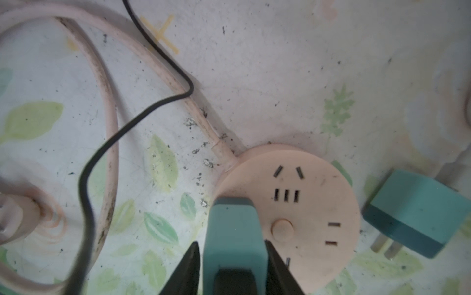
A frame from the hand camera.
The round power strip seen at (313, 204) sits 4.1 inches from the camera.
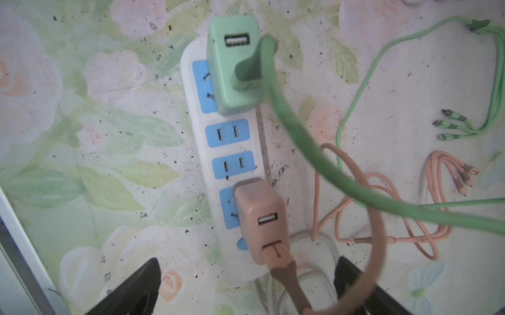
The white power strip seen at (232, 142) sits 5.4 inches from the camera.
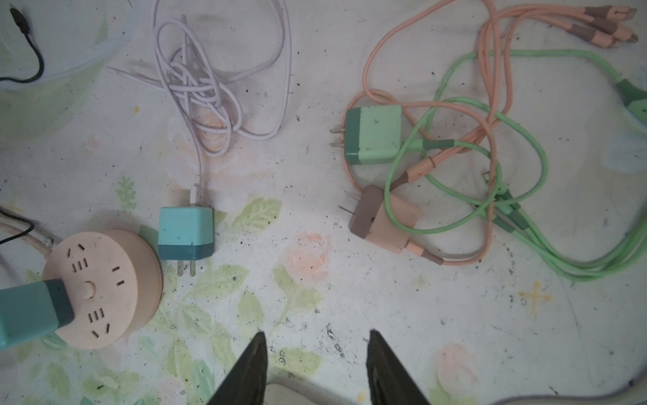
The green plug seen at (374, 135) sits 7.1 inches from the camera.
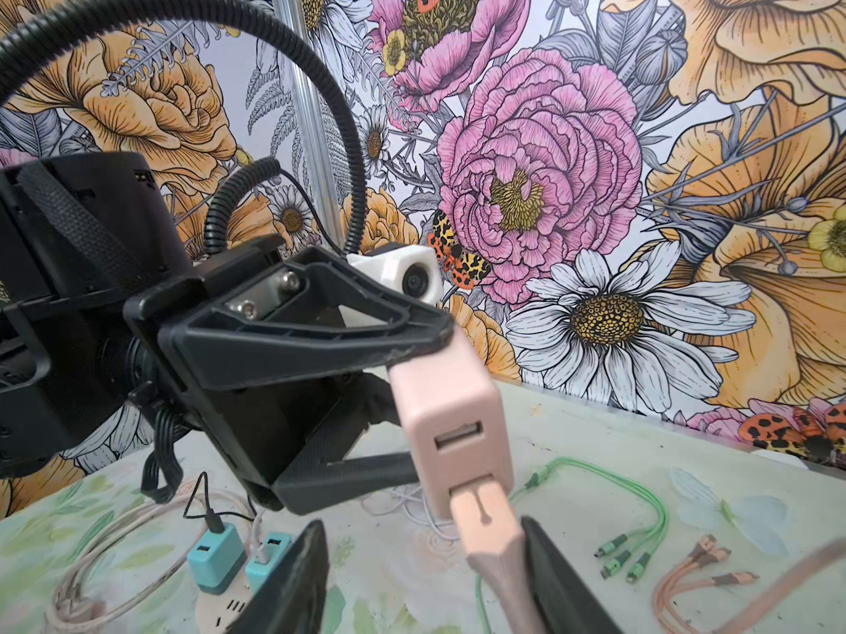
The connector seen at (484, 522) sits 3.5 inches from the camera.
